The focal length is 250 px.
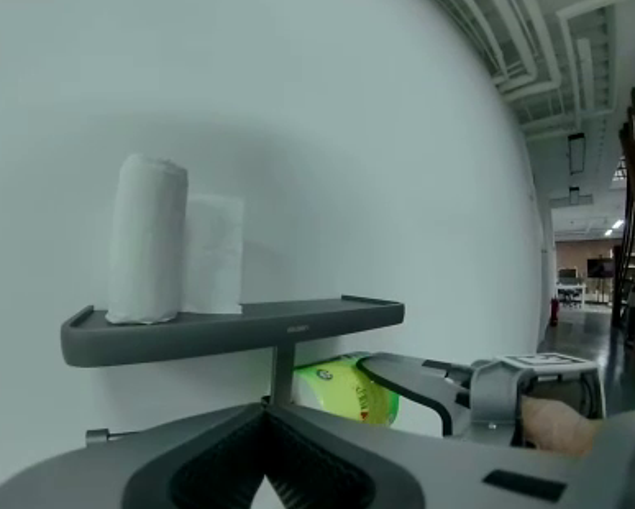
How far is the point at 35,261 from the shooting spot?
0.12m

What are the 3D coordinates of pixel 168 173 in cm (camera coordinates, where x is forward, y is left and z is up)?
(13.7, 9.1, 5.5)

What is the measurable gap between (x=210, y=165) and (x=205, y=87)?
0.294ft

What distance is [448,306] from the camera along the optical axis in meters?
0.51

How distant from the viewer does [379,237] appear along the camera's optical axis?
368mm

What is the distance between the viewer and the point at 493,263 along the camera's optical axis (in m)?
0.73

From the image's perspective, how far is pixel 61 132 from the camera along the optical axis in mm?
134

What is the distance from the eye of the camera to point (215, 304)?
0.17m

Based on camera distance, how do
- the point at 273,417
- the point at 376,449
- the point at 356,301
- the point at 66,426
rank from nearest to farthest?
the point at 376,449
the point at 273,417
the point at 66,426
the point at 356,301

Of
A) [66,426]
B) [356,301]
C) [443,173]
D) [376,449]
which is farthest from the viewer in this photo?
[443,173]

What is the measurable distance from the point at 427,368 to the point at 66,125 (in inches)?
14.01

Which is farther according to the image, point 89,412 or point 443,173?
point 443,173

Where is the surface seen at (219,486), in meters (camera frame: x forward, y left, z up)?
(0.059, 0.031, -0.081)

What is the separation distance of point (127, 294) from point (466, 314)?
26.63 inches

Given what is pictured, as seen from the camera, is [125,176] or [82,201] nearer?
[125,176]

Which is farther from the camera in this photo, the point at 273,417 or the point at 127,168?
the point at 127,168

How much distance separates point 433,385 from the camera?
0.521ft

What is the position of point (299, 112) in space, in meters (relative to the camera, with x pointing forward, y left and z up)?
(0.293, 0.017, 0.176)

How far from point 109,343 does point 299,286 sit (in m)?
0.20

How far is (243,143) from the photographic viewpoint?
0.24 meters

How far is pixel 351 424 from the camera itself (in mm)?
82

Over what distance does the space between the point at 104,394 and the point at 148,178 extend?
18.7cm

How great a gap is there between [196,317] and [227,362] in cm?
10.2
